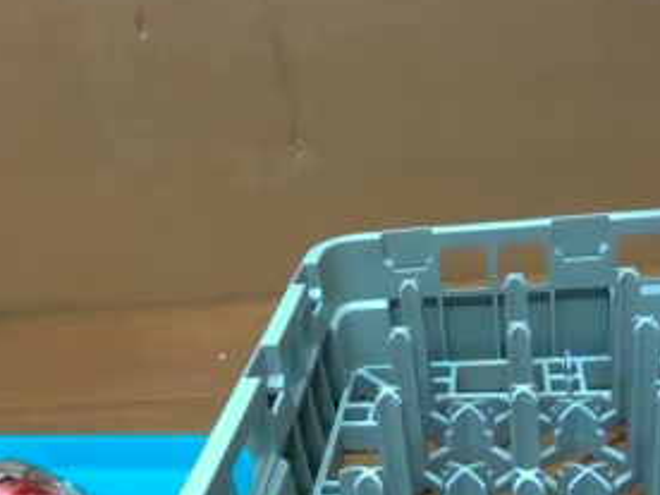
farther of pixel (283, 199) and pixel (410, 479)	pixel (283, 199)
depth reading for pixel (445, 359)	469 millimetres
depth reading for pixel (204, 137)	612 millimetres
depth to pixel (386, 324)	462 millimetres
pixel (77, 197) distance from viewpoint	644 millimetres
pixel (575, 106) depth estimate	569 millimetres
